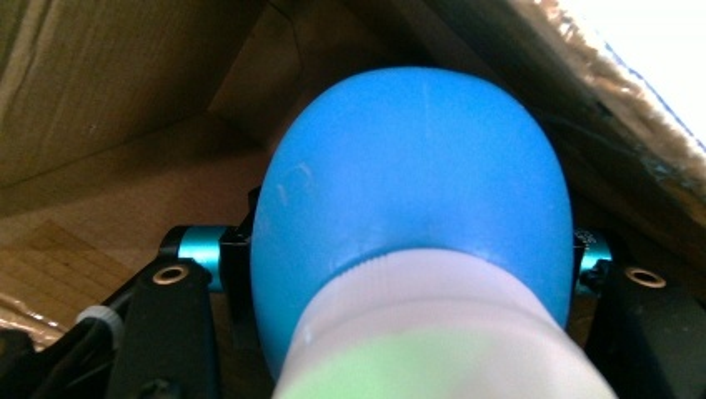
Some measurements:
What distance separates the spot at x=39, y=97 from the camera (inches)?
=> 2.9
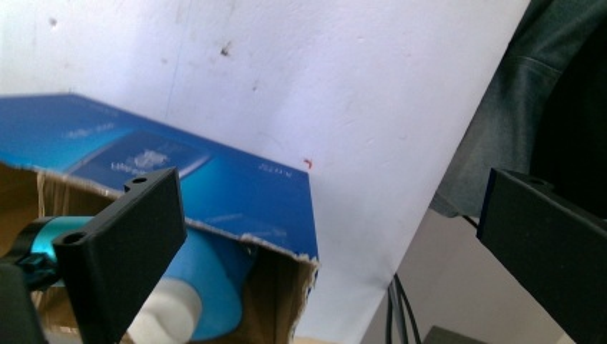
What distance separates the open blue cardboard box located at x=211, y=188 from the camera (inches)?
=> 8.4
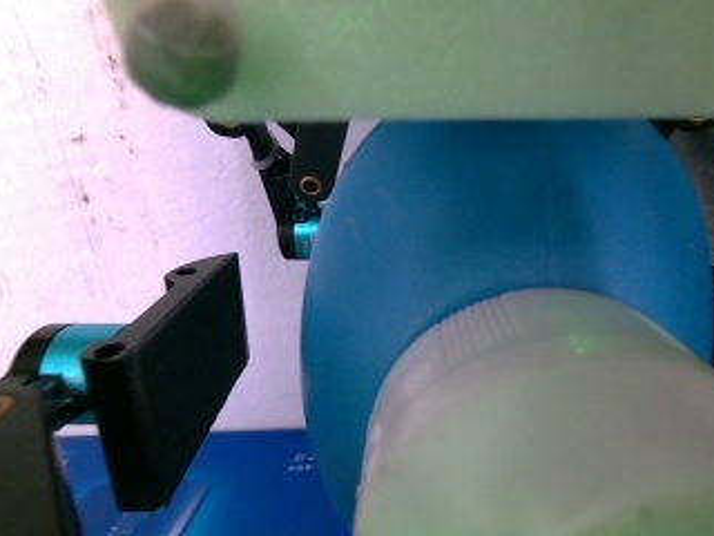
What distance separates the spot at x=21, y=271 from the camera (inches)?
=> 11.6
